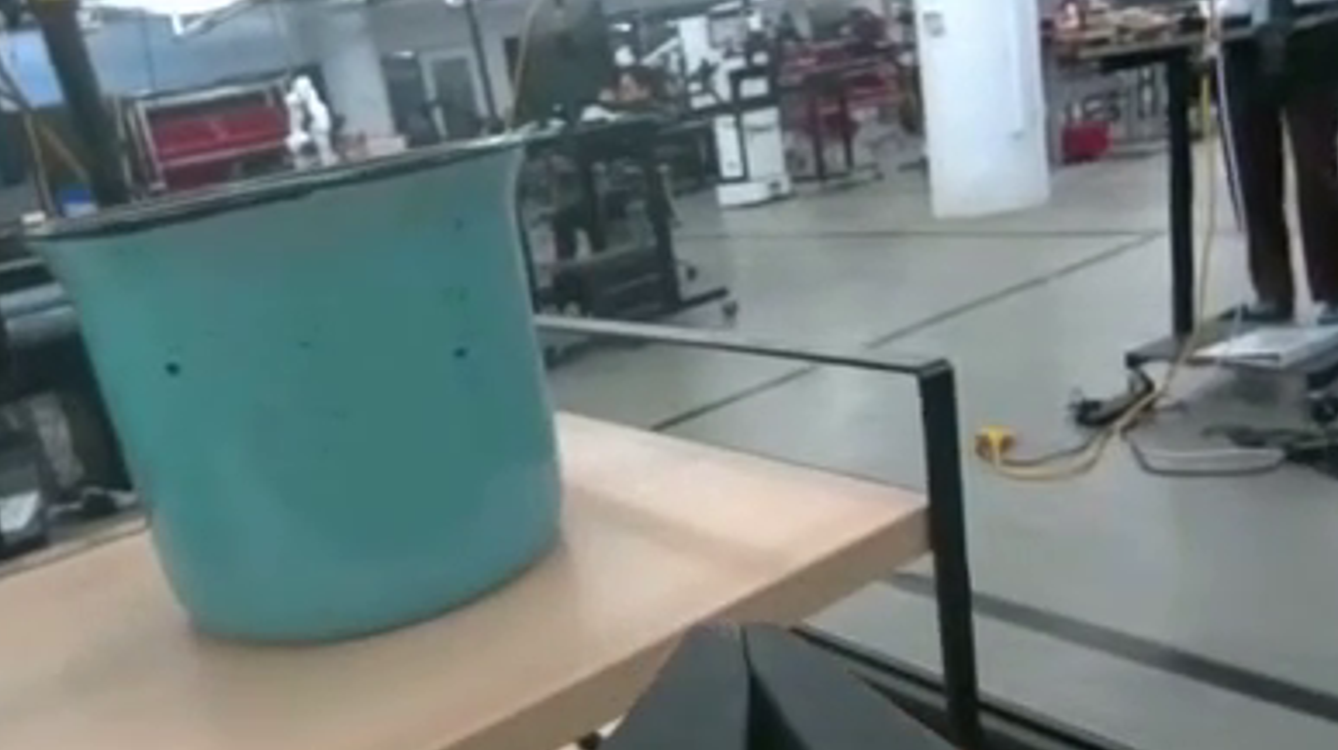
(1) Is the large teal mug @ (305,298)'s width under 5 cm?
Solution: no
